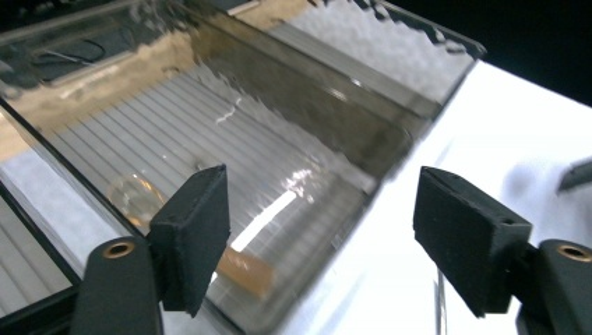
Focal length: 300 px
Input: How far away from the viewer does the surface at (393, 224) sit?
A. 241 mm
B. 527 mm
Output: A
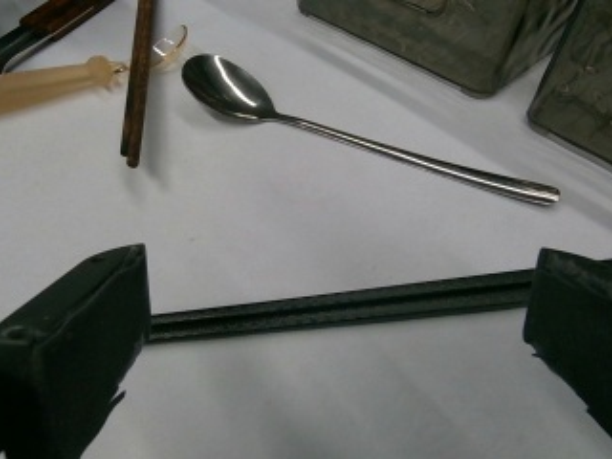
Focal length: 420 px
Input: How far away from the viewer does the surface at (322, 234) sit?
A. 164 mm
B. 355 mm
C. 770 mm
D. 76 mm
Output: A
